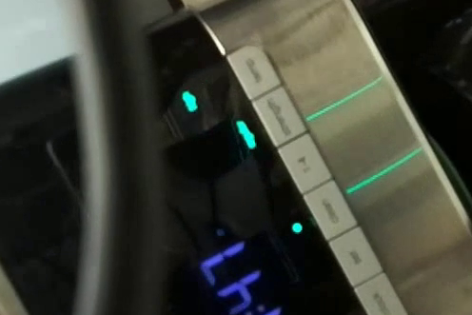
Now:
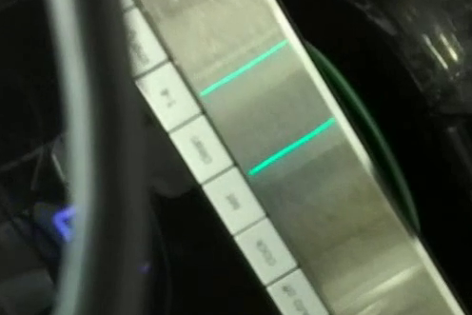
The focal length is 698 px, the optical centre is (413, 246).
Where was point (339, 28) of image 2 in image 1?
[434, 102]
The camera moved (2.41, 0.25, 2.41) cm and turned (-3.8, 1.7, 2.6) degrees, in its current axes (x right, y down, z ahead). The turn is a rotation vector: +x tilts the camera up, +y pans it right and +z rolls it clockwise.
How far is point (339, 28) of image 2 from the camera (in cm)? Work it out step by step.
Match in image 1: (434, 102)
Lens distortion: small
With the camera's turn undone = (434, 102) rotated by (3.8, -1.7, -2.6) degrees = (406, 53)
Shift in x = 406 - 339 = 67 px
Pixels from centre = 406 - 413 = -7 px
Depth = (focal length · move right - pixels from centre · move ahead) / shift = (698 · 2.41 - (-7) · 2.41) / 67 = (1682.18 - (-16.87)) / 67 = 1699.05 / 67 = 25.4 cm
